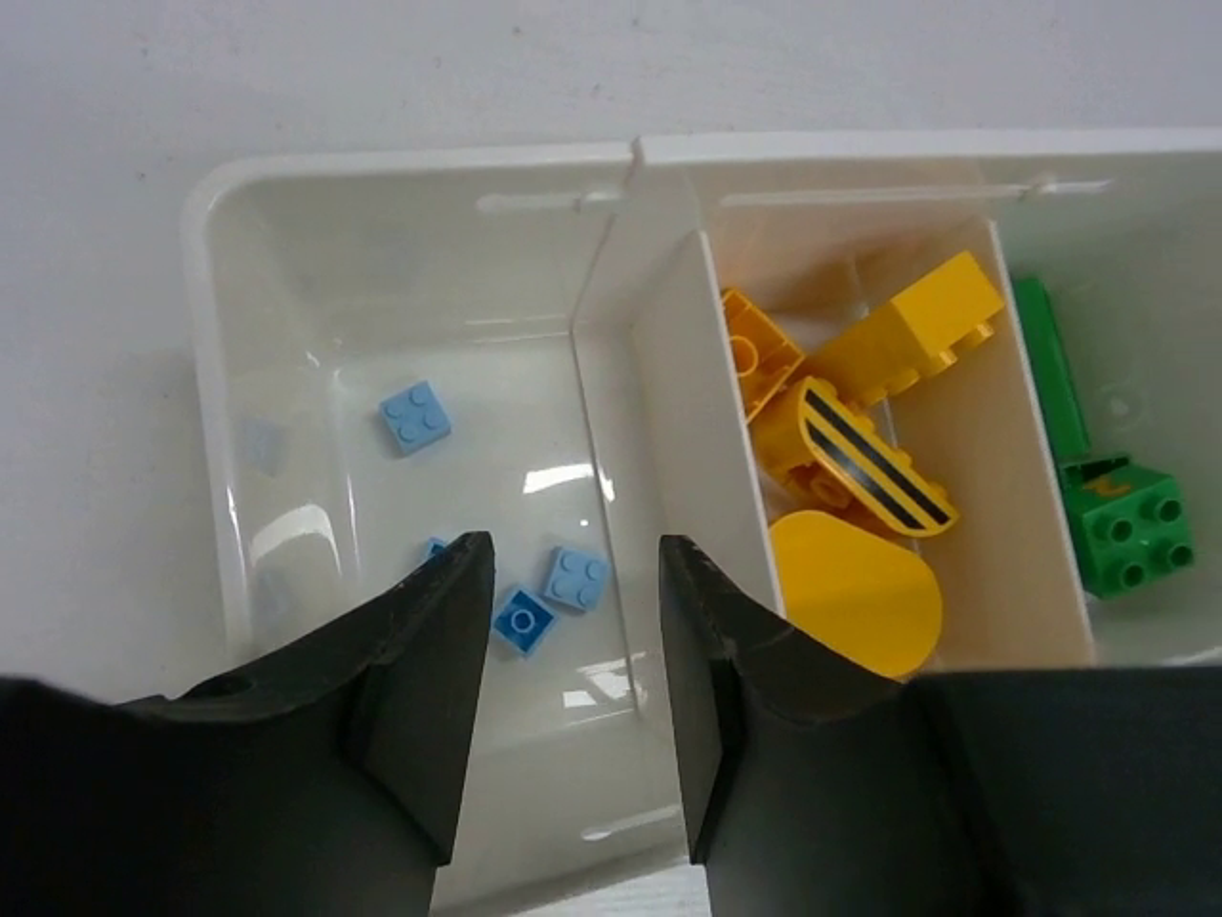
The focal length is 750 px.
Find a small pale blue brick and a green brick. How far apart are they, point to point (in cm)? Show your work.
Small pale blue brick: pixel (417, 421), depth ~ 21.9 cm
Green brick: pixel (1131, 533), depth ~ 22.7 cm
Offset across the image ~ 21.9 cm
Depth offset = 22.7 - 21.9 = 0.8 cm
Straight-line distance = sqrt(offset across the image**2 + depth offset**2) = sqrt(21.9**2 + 0.8**2) = 21.9 cm
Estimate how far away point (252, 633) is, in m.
0.125
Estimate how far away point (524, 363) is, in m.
0.236
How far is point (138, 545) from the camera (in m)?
0.204
